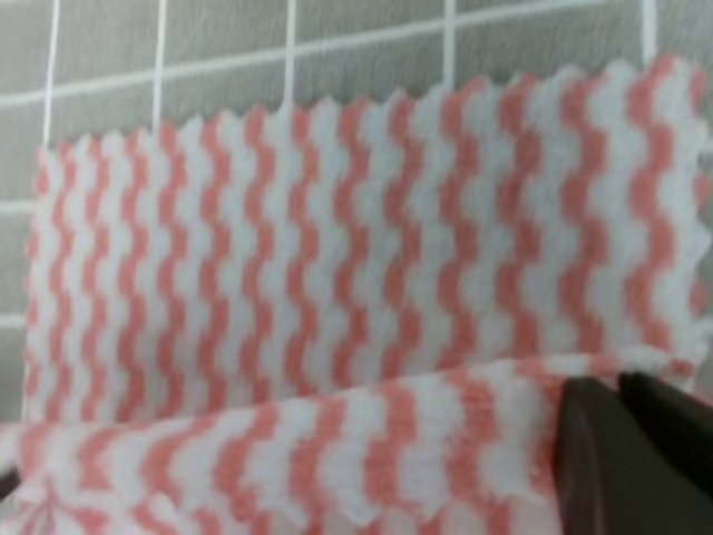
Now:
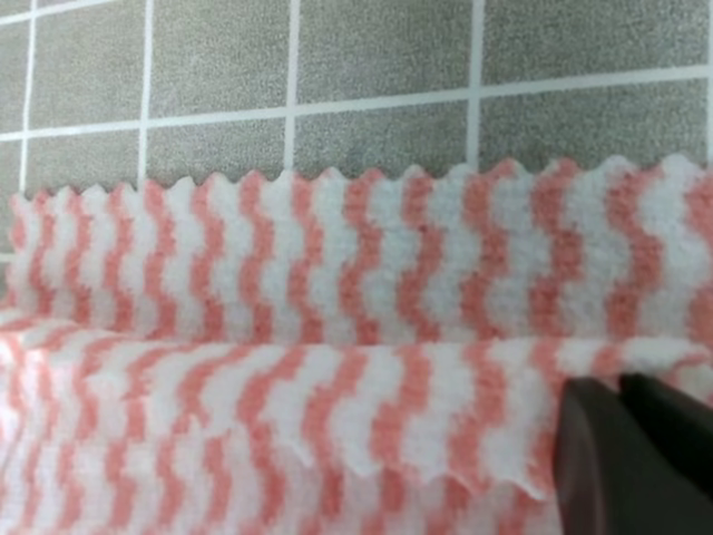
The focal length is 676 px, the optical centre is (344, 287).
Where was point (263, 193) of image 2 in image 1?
[266, 125]
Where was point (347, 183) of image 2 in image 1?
[339, 110]
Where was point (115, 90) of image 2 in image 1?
[131, 48]
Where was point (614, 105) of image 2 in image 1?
[566, 22]
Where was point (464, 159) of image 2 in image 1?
[441, 80]
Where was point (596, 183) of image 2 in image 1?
[553, 91]
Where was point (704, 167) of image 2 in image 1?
[641, 69]
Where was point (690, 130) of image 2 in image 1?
[629, 38]
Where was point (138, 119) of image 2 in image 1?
[153, 71]
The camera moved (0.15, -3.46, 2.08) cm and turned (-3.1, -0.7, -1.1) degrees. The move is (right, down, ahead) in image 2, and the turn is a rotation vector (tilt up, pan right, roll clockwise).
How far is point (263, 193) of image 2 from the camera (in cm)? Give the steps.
In image 1: (266, 125)
Lens distortion: small
With the camera's turn undone = (266, 125) rotated by (3.1, 0.7, 1.1) degrees = (277, 85)
Parallax in y = 85 - 193 = -108 px
Pixels from centre = 85 - 287 = -202 px
Depth = (focal length × move down - pixels from centre × move ahead) / parallax = (676 × (-3.46) - (-202) × 2.08) / (-108) = (-2338.96 - (-420.16)) / (-108) = -1918.8 / (-108) = 17.8 cm
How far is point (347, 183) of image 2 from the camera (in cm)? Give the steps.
In image 1: (339, 110)
Lens distortion: small
With the camera's turn undone = (339, 110) rotated by (3.1, 0.7, 1.1) degrees = (351, 70)
Parallax in y = 70 - 183 = -113 px
Pixels from centre = 70 - 287 = -217 px
Depth = (focal length × move down - pixels from centre × move ahead) / parallax = (676 × (-3.46) - (-217) × 2.08) / (-113) = (-2338.96 - (-451.36)) / (-113) = -1887.6 / (-113) = 16.7 cm
